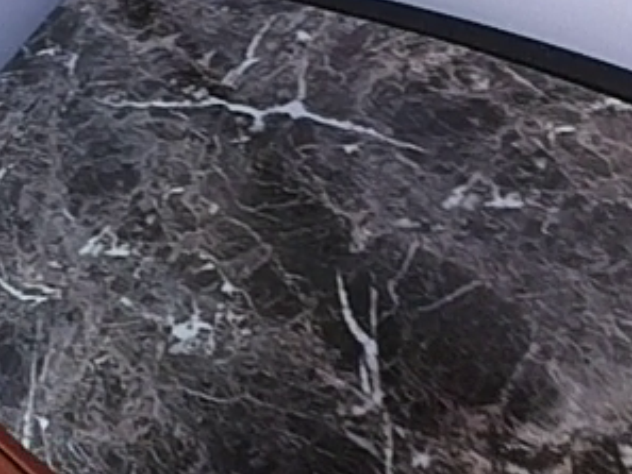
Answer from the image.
Q: Which sits closer to the camera, point x=594, y=449 or point x=328, y=251, in this frame?
1) point x=594, y=449 2) point x=328, y=251
A: 1)
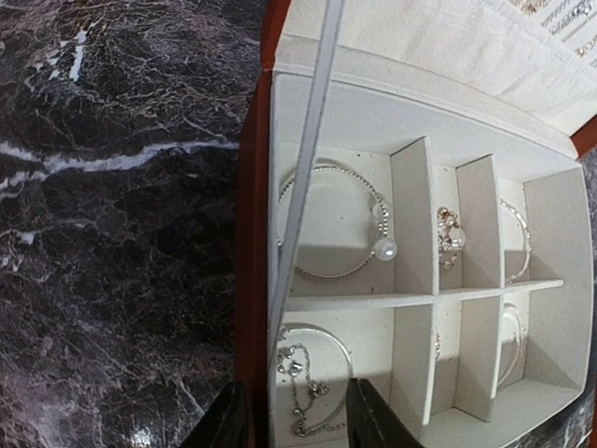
Q: Which sits closer to the camera, point x=460, y=224 or point x=95, y=339, in this frame?
1) point x=460, y=224 2) point x=95, y=339
A: 2)
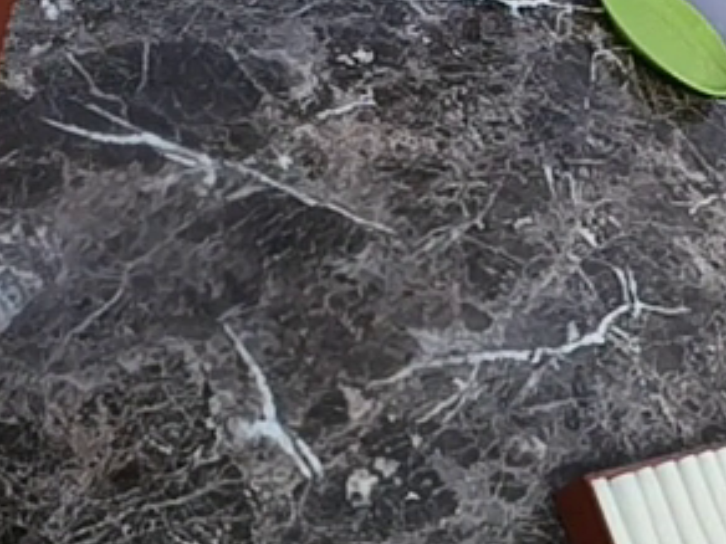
Q: Which sits closer to the camera, point x=272, y=58 or point x=533, y=88, in this frame?
1) point x=272, y=58 2) point x=533, y=88
A: 1)
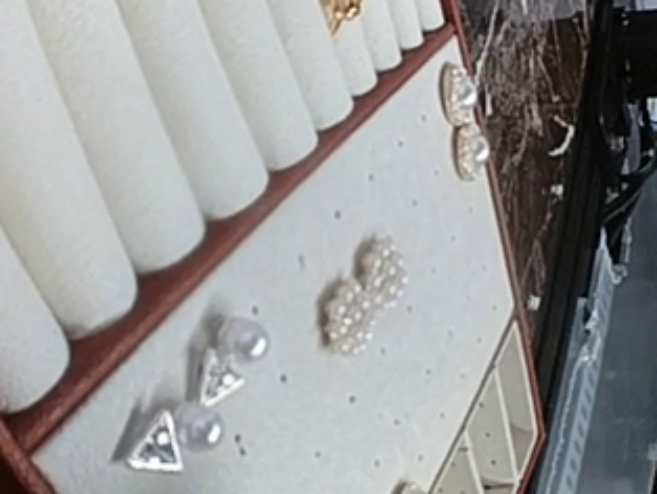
Q: Which sits closer to the camera, point x=365, y=268 or point x=436, y=321, in this frame?
1) point x=365, y=268 2) point x=436, y=321
A: 1)
